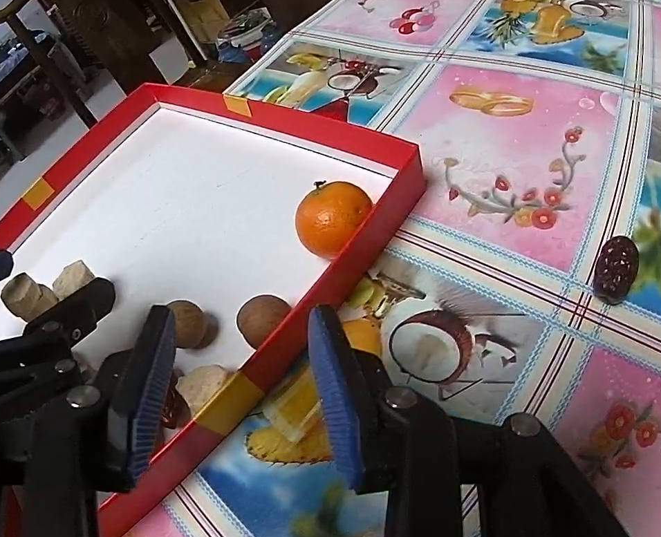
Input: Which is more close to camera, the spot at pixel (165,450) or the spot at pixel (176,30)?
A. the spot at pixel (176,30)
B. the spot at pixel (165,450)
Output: B
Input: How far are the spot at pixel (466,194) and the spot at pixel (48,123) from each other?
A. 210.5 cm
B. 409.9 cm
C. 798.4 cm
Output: B
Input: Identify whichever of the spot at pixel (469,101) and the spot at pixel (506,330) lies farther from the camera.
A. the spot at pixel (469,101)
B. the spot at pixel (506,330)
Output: A
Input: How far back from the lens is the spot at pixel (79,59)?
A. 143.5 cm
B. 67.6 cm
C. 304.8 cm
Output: C
